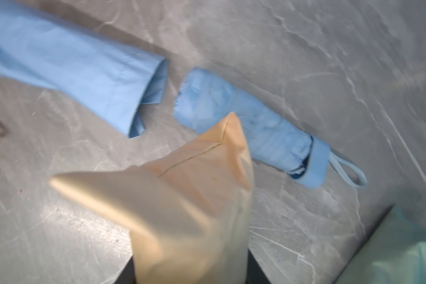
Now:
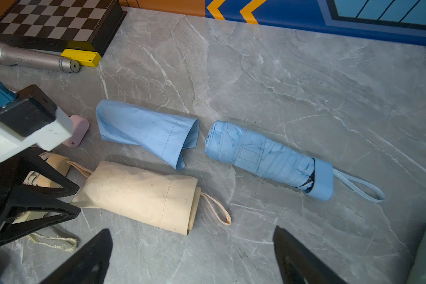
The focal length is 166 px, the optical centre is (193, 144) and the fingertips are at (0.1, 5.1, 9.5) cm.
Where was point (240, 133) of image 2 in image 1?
[228, 95]
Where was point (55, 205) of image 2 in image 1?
out of view
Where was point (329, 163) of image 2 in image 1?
[327, 144]
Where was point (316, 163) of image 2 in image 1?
[314, 145]
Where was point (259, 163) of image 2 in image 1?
[248, 142]
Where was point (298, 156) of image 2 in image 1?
[296, 135]
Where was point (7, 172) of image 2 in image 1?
out of view
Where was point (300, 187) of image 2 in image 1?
[288, 172]
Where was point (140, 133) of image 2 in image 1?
[61, 75]
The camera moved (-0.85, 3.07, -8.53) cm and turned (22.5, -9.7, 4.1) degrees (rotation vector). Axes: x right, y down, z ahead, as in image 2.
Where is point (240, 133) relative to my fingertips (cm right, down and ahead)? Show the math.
In image 1: (228, 95)
Lens distortion: small
With the camera's turn undone = (228, 95) rotated by (-22.5, 9.7, -4.1) degrees = (256, 158)
Disparity in y = 158 - 133 = 25 px
Pixels from centre = 158 - 144 = 14 px
Depth = (focal length * move down - pixels from centre * move ahead) / disparity = (166 * 3.07 - 14 * (-8.53)) / 25 = (509.62 - (-119.42)) / 25 = 629.04 / 25 = 25.2 cm
Right of the camera: about 7.1 cm
Down from the camera: about -1.5 cm
Offset = (right, down, depth) - fingertips = (7.1, -1.5, 25.2) - (0.1, 5.1, 9.5) = (7.0, -6.6, 15.7) cm
Would the fingertips close on that exact spot? no
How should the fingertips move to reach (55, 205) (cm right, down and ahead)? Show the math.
In image 1: out of view, so can't triangulate
Estimated depth: about 19.3 cm
Right of the camera: about -16.1 cm
Down from the camera: about 6.7 cm
Offset = (right, down, depth) - fingertips = (-16.1, 6.7, 19.3) - (0.1, 5.1, 9.5) = (-16.2, 1.6, 9.8) cm
Would the fingertips close on that exact spot? no
